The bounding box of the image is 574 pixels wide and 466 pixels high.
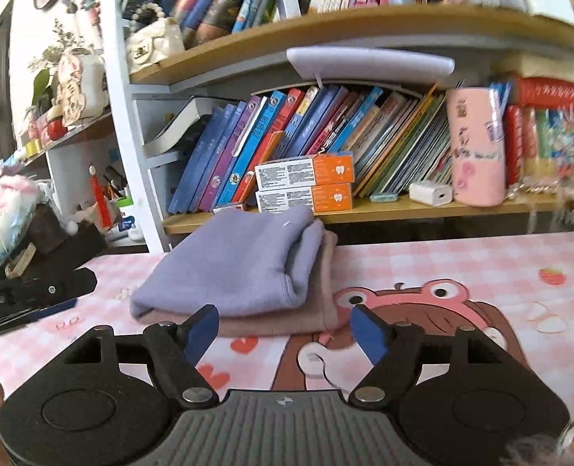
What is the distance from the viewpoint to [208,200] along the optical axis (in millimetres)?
534

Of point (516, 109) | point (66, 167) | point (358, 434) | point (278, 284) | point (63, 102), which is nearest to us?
point (358, 434)

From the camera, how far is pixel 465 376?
5.3cm

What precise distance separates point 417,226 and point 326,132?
0.654ft

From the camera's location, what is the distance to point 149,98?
0.492 metres

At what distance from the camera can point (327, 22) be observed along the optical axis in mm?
323

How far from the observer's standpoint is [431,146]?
1.307ft

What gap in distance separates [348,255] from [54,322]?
426 mm

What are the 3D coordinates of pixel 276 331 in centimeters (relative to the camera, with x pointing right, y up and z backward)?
(-0.9, -8.2, -23.5)

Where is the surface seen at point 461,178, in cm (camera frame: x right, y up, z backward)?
(24.0, 7.6, -34.8)

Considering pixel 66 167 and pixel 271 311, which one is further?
pixel 66 167

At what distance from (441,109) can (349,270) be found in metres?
0.289

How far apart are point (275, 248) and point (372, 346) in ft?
0.561

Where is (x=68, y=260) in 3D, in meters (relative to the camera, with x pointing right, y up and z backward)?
(-0.464, -0.055, -0.494)

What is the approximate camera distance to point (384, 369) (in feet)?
0.206

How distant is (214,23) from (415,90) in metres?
0.351

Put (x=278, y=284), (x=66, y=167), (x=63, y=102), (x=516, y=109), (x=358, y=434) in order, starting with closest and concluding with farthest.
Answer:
(x=358, y=434) < (x=278, y=284) < (x=516, y=109) < (x=63, y=102) < (x=66, y=167)

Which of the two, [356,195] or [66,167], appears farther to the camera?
[66,167]

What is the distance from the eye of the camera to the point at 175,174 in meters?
0.585

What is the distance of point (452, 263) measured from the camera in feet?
0.978

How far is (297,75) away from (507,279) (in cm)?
45.5

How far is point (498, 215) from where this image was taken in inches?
13.89

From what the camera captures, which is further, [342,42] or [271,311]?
[342,42]
